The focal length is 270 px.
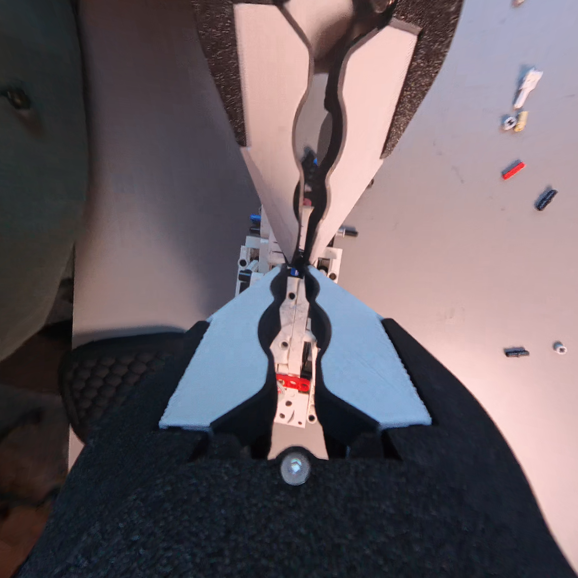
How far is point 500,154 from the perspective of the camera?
208mm

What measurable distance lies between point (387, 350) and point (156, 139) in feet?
0.931

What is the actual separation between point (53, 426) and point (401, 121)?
1726mm

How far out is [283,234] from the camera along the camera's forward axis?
138 millimetres

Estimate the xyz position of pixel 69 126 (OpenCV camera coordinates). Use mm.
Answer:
(-184, -137, 240)

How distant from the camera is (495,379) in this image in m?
0.231

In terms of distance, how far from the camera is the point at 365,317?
9.6cm

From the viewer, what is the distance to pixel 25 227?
22.7cm

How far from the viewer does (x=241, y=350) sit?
83mm

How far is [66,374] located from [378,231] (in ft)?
1.147

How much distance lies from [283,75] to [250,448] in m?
0.305

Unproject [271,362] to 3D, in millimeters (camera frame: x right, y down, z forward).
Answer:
(-5, 22, 79)

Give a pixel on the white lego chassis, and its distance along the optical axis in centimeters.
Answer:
(291, 324), 17.0 centimeters

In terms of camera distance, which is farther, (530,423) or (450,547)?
(530,423)

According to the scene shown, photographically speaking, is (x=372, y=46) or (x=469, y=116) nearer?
(x=372, y=46)

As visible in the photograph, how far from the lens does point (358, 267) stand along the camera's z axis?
0.242 meters

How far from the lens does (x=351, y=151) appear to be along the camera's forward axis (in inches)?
4.55

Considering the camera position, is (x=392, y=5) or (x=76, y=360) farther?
(x=76, y=360)
